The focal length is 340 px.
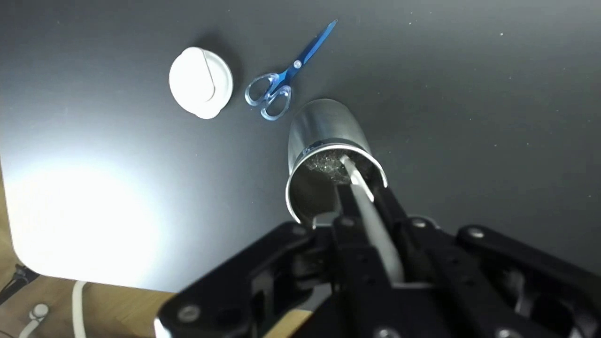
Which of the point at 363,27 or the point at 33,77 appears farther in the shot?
the point at 33,77

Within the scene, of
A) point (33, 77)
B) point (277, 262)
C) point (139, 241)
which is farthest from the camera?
point (139, 241)

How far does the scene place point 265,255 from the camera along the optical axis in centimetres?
10.6

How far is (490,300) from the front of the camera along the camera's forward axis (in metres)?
0.080

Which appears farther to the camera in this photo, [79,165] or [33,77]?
[79,165]

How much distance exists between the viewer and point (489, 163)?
0.515 metres

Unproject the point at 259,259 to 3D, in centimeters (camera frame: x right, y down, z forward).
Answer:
(-1.3, 2.7, 10.4)

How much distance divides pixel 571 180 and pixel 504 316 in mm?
577

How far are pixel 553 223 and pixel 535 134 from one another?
157 mm

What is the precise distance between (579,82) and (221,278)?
0.574 metres

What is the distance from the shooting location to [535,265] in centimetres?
10.3

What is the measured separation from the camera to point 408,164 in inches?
20.48

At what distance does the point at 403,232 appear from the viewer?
0.126 metres

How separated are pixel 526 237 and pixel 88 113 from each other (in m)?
0.703

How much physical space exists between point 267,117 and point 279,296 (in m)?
0.400

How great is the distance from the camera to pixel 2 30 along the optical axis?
0.471 metres

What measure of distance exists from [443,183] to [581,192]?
0.211 m

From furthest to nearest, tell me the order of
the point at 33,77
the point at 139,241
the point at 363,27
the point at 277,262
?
the point at 139,241 > the point at 33,77 > the point at 363,27 > the point at 277,262

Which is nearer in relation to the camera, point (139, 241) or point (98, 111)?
point (98, 111)

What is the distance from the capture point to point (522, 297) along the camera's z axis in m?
0.104

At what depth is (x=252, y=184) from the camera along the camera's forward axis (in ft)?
1.766

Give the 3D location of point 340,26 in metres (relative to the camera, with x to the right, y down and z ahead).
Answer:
(0.051, -0.192, 0.459)

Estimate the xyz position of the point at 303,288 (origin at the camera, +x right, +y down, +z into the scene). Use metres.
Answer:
(0.000, 0.042, 0.122)
